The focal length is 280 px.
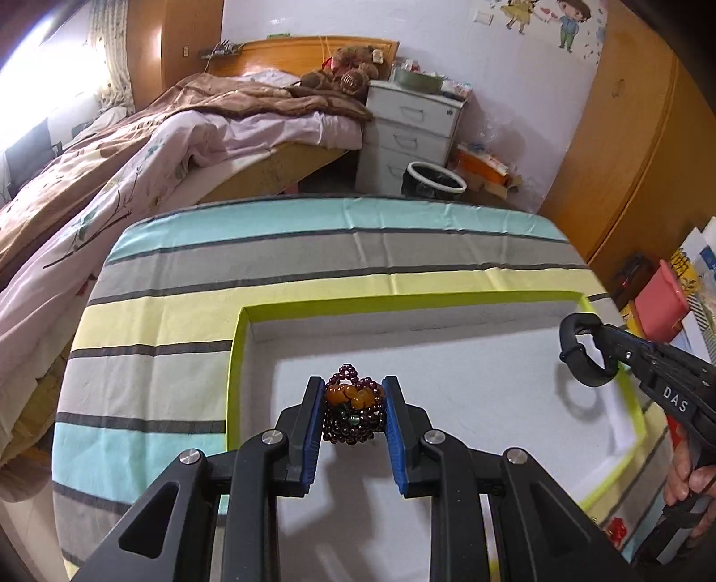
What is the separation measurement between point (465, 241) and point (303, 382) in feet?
0.68

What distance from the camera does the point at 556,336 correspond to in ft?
0.63

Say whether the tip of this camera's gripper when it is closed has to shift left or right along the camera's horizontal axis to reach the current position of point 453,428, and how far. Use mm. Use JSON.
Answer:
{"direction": "right", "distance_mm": 56}

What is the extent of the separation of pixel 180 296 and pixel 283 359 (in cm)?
9.7

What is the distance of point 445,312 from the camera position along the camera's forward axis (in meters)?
0.17

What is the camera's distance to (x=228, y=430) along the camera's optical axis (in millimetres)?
97

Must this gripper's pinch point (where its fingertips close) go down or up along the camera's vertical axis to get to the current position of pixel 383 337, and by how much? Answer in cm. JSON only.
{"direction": "up", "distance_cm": 2.0}

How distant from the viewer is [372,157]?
3.606 feet

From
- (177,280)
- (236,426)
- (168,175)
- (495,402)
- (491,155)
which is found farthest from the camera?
(491,155)

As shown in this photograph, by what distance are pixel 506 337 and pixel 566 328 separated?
51mm

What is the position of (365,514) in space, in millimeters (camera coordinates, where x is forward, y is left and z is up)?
(107, -5, -97)

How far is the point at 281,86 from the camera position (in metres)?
0.99

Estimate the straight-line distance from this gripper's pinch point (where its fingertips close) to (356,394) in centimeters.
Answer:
2.0

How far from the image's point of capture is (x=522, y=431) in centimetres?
14.0

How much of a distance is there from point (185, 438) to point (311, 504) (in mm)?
74

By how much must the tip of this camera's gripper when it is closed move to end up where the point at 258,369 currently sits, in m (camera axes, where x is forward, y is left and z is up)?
(0.015, 0.054, 0.003)

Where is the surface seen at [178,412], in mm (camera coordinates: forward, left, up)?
(124, 99, -55)

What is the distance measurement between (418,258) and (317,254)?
8.4cm

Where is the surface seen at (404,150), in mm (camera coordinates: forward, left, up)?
(1022, -212, 703)

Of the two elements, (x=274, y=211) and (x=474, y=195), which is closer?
(x=274, y=211)

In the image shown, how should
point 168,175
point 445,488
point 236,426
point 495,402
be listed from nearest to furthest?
point 445,488
point 236,426
point 495,402
point 168,175

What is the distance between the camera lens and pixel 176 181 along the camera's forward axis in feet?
1.49

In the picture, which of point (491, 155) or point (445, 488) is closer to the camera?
point (445, 488)

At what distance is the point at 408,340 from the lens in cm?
17.1

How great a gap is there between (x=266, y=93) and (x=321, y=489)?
125.7 centimetres

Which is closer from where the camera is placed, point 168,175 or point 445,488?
point 445,488

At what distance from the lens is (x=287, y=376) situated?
0.15 metres
